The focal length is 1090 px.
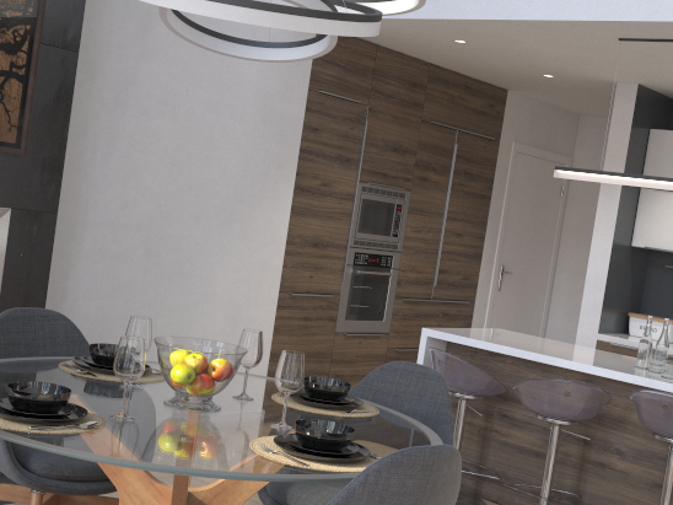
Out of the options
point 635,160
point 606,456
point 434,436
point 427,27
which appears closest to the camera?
point 434,436

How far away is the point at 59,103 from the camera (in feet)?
16.2

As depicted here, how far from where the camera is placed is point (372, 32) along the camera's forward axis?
3.09m

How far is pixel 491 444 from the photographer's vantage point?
5.73m

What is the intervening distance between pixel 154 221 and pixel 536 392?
2.23 metres

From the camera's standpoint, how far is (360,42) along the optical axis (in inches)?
274

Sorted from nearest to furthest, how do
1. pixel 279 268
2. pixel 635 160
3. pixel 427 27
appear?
pixel 427 27 < pixel 279 268 < pixel 635 160

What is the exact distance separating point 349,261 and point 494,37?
1816mm

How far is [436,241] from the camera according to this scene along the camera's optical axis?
7911 mm

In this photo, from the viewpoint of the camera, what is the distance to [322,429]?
2.93 meters

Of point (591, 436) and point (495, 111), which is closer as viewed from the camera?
point (591, 436)

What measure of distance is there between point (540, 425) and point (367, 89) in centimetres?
262

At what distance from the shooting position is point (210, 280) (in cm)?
625

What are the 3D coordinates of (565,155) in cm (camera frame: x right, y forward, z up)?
(194, 918, 82)

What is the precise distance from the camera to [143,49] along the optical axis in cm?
566

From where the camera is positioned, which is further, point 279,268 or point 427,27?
point 279,268

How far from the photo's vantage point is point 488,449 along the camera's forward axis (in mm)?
5741

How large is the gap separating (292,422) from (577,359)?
2.52m

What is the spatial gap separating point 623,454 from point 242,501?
8.62ft

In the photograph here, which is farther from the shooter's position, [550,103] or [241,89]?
[550,103]

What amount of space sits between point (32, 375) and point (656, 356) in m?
3.11

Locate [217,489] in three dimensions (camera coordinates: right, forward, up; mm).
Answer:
(-351, 3238, -705)

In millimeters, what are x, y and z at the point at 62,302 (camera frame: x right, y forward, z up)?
(-1371, 5494, -253)
